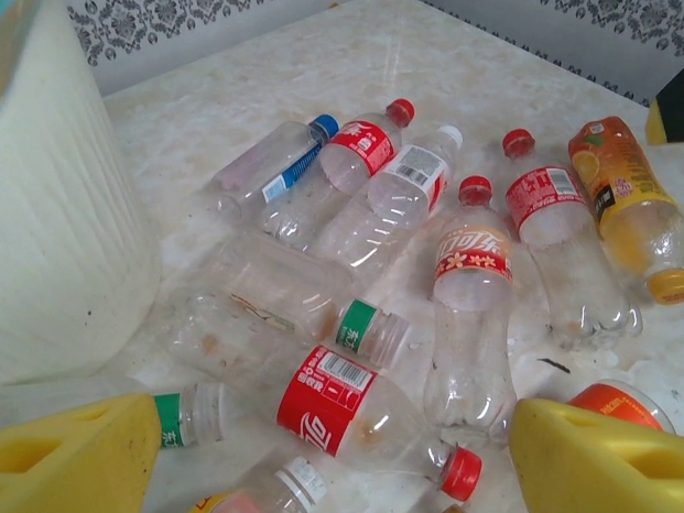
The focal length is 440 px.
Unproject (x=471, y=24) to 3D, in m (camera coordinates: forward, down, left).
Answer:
(0.767, -0.409, -0.229)

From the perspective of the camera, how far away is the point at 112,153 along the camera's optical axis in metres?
0.29

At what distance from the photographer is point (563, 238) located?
388 mm

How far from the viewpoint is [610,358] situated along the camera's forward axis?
35.9 cm

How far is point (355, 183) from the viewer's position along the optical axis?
0.42 metres

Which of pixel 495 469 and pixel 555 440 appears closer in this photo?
pixel 555 440

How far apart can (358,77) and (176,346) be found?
43.5cm

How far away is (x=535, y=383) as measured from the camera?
34.5cm

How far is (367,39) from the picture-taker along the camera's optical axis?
2.180ft

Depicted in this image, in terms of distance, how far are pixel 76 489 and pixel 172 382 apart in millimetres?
292

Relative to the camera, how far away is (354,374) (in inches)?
11.13

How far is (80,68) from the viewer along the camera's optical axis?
0.24 m

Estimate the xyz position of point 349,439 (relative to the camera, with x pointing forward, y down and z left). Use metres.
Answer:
(0.265, 0.113, -0.005)

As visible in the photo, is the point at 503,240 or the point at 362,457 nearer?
the point at 362,457

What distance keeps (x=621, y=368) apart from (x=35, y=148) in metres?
0.43

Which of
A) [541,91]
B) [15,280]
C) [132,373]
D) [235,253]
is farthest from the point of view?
[541,91]

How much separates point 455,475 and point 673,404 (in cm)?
20.3

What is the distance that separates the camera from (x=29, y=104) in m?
0.20

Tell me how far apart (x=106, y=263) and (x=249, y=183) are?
0.15 meters

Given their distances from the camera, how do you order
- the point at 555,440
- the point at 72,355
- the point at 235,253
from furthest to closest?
the point at 235,253 > the point at 72,355 > the point at 555,440

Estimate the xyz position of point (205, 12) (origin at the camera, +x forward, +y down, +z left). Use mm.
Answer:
(598, -341, 191)

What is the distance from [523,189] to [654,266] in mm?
128

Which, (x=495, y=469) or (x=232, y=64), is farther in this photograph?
(x=232, y=64)
